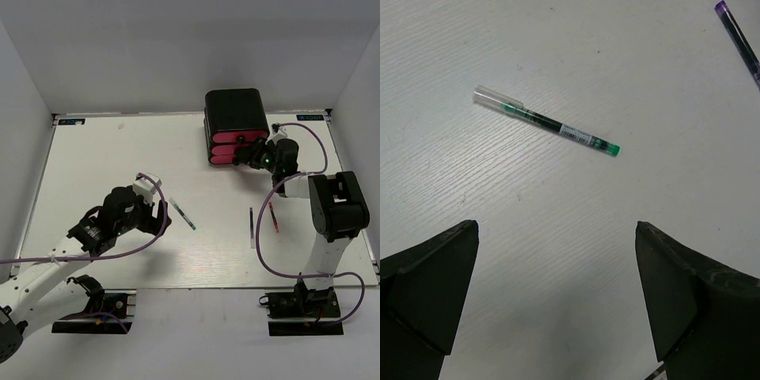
from the fingertips, is the purple-ended pen at pixel (x=751, y=59) under 19 cm away
Format: JSON
=> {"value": false}
